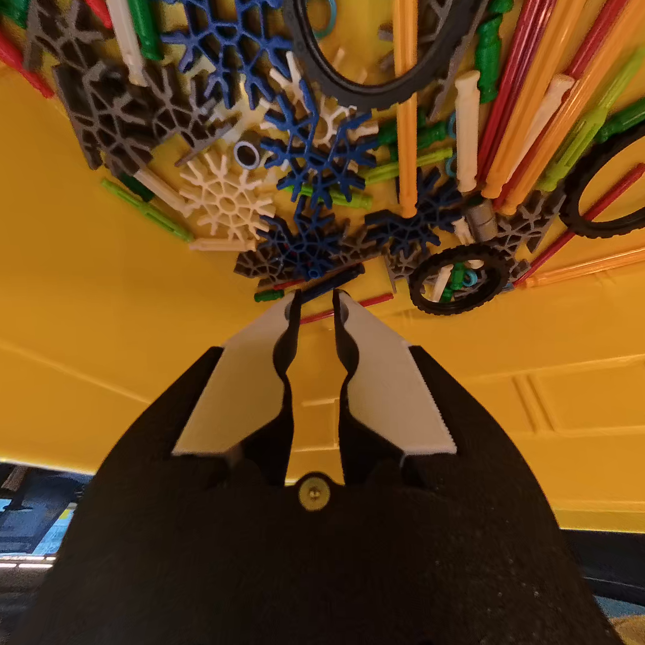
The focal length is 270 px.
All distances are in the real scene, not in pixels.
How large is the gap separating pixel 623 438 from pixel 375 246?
0.121 metres

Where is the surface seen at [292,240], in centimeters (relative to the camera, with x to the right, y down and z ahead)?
(-1.3, -3.6, 11.9)

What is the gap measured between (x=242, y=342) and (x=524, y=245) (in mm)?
134

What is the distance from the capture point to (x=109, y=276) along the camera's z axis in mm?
99

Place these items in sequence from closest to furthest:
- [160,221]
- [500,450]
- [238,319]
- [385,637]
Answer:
[385,637] < [500,450] < [160,221] < [238,319]

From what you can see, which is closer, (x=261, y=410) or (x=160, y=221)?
(x=261, y=410)

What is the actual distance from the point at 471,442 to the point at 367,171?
3.60 inches

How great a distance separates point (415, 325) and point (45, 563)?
677.5 cm

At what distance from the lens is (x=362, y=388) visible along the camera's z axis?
3.13 inches

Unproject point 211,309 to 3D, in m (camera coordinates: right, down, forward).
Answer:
(-0.057, -0.007, 0.138)

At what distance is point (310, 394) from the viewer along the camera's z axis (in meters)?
0.171

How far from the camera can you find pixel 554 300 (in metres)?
0.136

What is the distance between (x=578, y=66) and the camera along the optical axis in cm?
7.6

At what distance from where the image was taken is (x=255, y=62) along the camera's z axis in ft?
0.245

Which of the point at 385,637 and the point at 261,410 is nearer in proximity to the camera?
the point at 385,637

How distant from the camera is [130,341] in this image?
0.101 metres

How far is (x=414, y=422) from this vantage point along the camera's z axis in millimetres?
70
